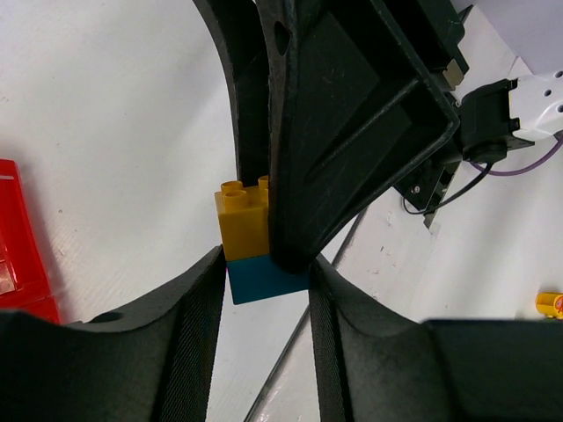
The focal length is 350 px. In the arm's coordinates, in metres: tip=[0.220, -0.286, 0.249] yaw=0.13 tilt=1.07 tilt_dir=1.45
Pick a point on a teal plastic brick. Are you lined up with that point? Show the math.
Teal plastic brick: pixel (262, 280)
Spot straight below the gripper: (266, 254)
Error right in the picture ≈ -0.007 m
Error up in the picture ≈ -0.010 m
Picture right, in the arm's axes = (cos(yaw), sin(yaw)) = (cos(0.13), sin(0.13)) = (0.992, 0.130)
Picture up, in the arm's axes = (-sin(yaw), cos(yaw)) = (-0.130, 0.992)
Move = error right * picture right + error up * picture up = -0.007 * (0.992, 0.130) + (-0.010) * (-0.130, 0.992) = (-0.006, -0.011) m
Goal = tip + move = (0.220, -0.286) + (-0.006, -0.011) = (0.214, -0.297) m
Length of the move = sqrt((-0.006)^2 + (-0.011)^2) = 0.013 m
Lined up (within 0.02 m)? 0.013 < 0.02, so yes
